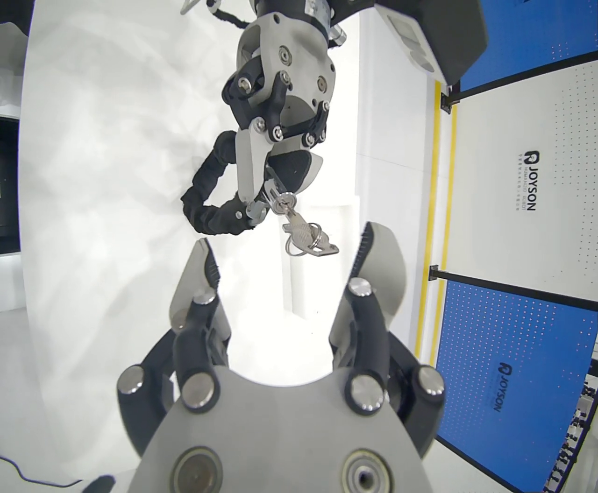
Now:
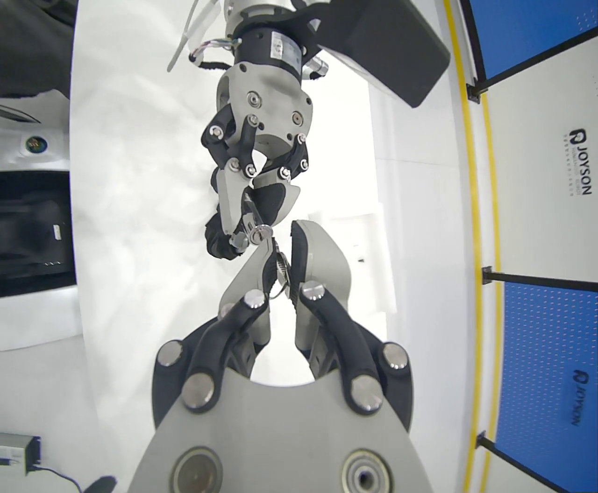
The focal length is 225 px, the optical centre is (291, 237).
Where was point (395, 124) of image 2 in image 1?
[373, 121]
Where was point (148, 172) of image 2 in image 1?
[116, 130]
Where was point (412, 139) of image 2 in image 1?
[386, 138]
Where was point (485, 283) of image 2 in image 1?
[431, 280]
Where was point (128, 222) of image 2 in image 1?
[87, 185]
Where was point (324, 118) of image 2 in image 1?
hidden
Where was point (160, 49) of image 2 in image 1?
out of view
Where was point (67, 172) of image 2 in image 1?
[15, 119]
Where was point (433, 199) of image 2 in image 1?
[397, 198]
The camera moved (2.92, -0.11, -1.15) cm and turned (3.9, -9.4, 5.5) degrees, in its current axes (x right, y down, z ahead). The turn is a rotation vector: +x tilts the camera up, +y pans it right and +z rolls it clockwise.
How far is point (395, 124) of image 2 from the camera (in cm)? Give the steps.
In image 1: (373, 121)
Lens distortion: small
With the camera's turn undone = (373, 121) rotated by (-3.9, 9.4, -5.5) degrees = (402, 123)
Parallax in x = 402 − 395 = 7 px, too small to triangulate
Estimated depth ≈ 136.7 cm
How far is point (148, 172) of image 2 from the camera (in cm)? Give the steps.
In image 1: (116, 130)
Lens distortion: too large to triangulate
Estimated depth ≈ 37.2 cm
